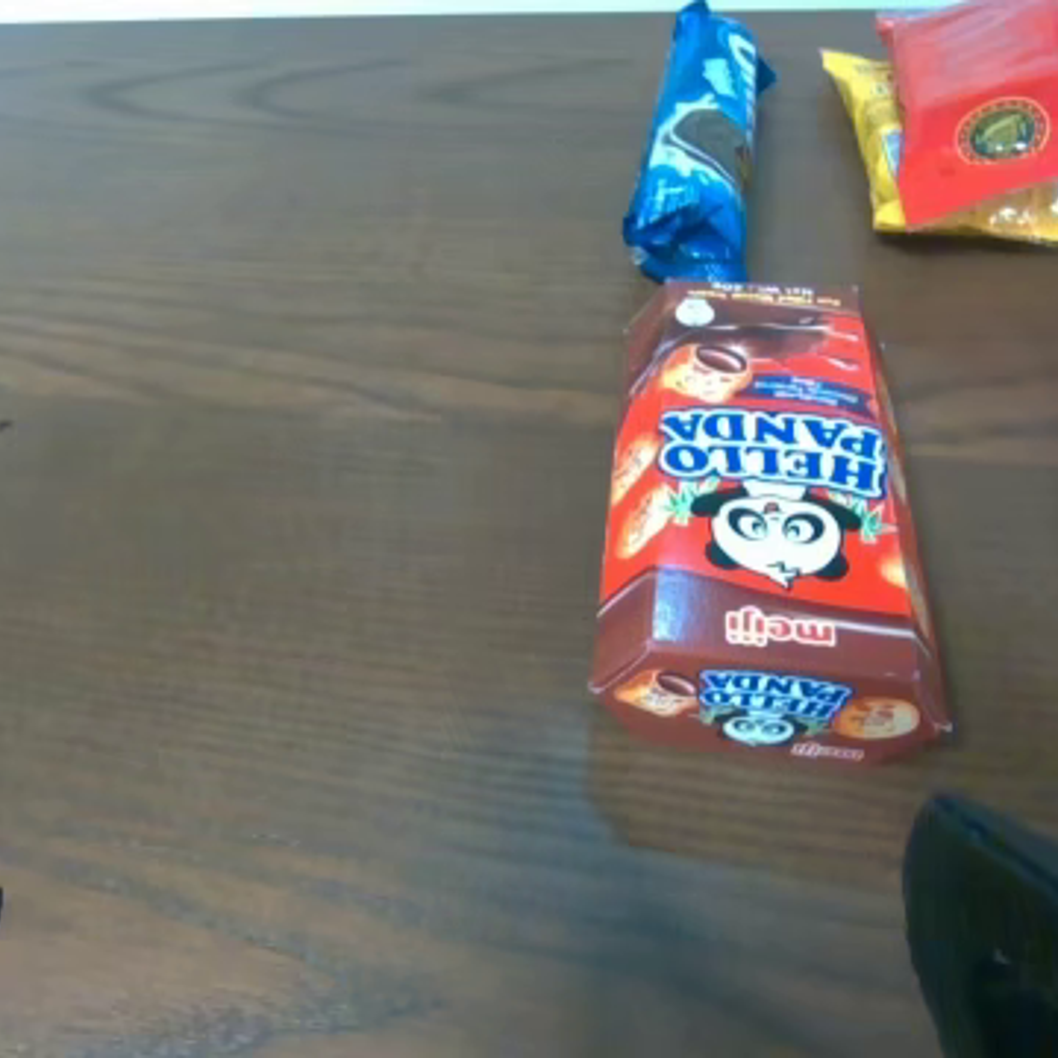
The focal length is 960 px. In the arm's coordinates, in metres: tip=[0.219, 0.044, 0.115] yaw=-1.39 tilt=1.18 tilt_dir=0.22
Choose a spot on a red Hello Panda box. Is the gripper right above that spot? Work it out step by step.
Red Hello Panda box: pixel (765, 530)
Where the gripper would land: below the image
Gap right in the image ~ 0.070 m
Gap up in the image ~ 0.116 m
Image right, in the arm's axes = (cos(yaw), sin(yaw)) = (cos(-1.39), sin(-1.39)) = (0.180, -0.984)
Image up, in the arm's axes = (-sin(yaw), cos(yaw)) = (0.984, 0.180)
Move = gap right * image right + gap up * image up = 0.070 * (0.180, -0.984) + 0.116 * (0.984, 0.180) = (0.127, -0.048) m
New position = tip + move = (0.219, 0.044) + (0.127, -0.048) = (0.346, -0.004) m
Length of the move = sqrt(0.127**2 + (-0.048)**2) = 0.136 m
Lined up (within 0.02 m)? 0.136 >= 0.02, so no
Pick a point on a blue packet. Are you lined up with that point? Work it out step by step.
Blue packet: pixel (695, 177)
Where the gripper would land: below the image
Gap right in the image ~ 0.083 m
Gap up in the image ~ 0.284 m
Image right, in the arm's axes = (cos(yaw), sin(yaw)) = (cos(-1.39), sin(-1.39)) = (0.180, -0.984)
Image up, in the arm's axes = (-sin(yaw), cos(yaw)) = (0.984, 0.180)
Move = gap right * image right + gap up * image up = 0.083 * (0.180, -0.984) + 0.284 * (0.984, 0.180) = (0.294, -0.031) m
New position = tip + move = (0.219, 0.044) + (0.294, -0.031) = (0.513, 0.013) m
Length of the move = sqrt(0.294**2 + (-0.031)**2) = 0.296 m
Lined up (within 0.02 m)? 0.296 >= 0.02, so no
